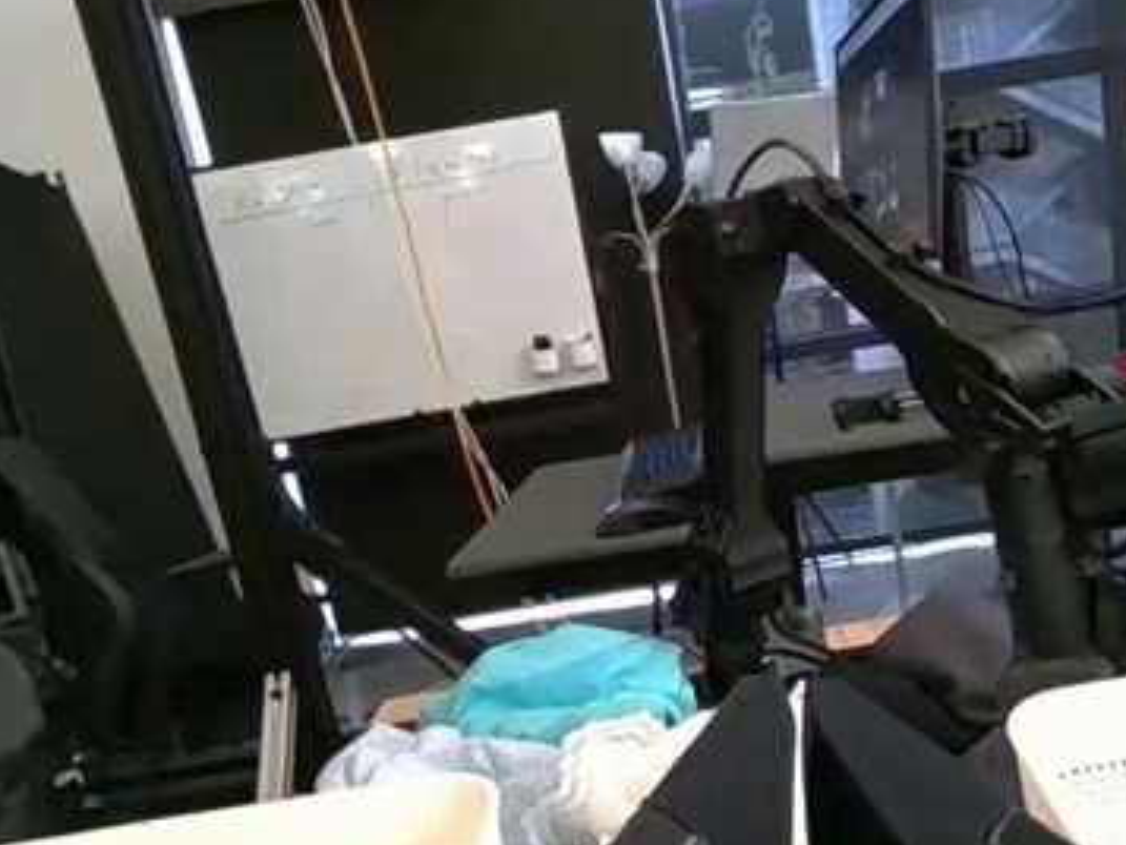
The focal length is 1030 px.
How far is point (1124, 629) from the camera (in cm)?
54.5
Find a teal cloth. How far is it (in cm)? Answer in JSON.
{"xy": [566, 679], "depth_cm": 78.9}
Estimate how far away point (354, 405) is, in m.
3.49
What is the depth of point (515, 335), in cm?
344.9
